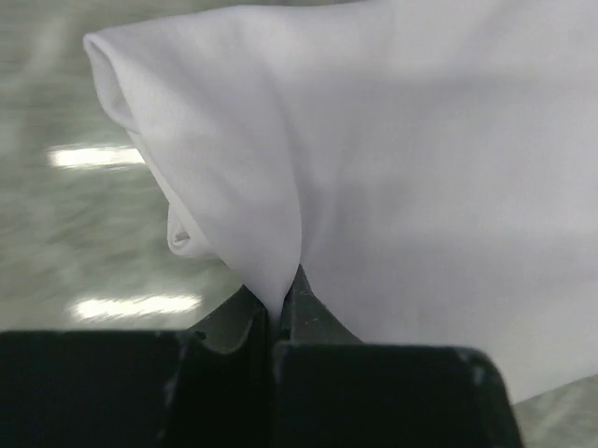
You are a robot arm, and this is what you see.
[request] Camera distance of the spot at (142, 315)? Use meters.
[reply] 0.168 m
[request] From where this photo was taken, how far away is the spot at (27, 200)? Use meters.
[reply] 0.150 m
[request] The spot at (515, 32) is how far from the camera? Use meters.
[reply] 0.169 m
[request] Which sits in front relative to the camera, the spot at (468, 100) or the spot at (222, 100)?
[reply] the spot at (222, 100)
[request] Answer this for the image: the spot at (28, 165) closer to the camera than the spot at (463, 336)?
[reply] yes
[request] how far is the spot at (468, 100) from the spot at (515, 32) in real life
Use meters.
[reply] 0.038 m
